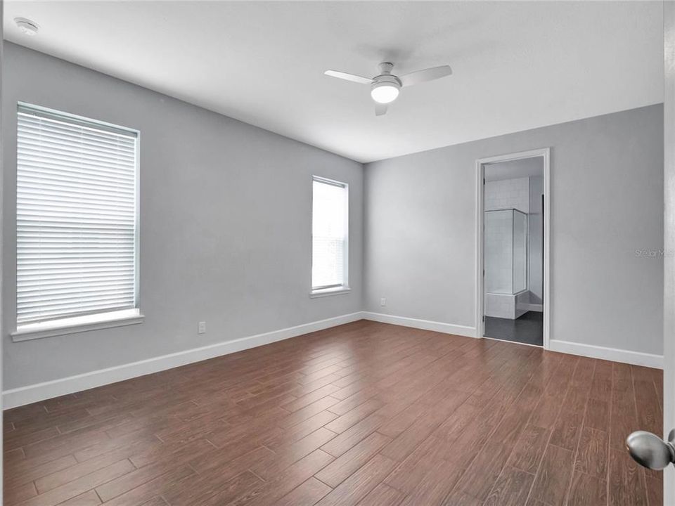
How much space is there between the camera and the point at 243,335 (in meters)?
4.31

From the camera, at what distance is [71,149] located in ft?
9.92

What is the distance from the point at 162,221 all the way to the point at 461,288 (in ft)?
13.0

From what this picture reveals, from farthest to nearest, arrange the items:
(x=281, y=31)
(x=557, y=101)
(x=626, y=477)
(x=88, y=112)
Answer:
(x=557, y=101) > (x=88, y=112) > (x=281, y=31) > (x=626, y=477)

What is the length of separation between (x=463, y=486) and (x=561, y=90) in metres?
3.53

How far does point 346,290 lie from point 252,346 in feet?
6.51

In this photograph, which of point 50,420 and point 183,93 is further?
point 183,93

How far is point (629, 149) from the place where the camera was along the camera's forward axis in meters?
3.85

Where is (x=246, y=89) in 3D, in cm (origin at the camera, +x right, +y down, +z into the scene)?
(-89, -159, 344)

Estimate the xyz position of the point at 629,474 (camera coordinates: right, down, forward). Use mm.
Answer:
(1664, 1261, 2009)

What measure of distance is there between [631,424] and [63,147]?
494 cm

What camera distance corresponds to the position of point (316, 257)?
5.46 metres

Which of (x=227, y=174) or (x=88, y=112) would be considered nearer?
(x=88, y=112)

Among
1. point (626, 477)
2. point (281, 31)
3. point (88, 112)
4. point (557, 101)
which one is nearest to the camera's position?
point (626, 477)

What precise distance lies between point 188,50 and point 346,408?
309 cm

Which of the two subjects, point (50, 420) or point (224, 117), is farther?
point (224, 117)

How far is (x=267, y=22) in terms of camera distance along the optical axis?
2440mm

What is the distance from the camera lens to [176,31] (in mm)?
2535

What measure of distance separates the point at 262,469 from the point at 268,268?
111 inches

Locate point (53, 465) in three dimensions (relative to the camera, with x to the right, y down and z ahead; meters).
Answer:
(-1.66, 1.24, 2.06)

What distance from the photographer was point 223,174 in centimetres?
409

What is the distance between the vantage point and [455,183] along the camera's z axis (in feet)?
16.9

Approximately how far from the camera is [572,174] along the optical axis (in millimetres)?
4210
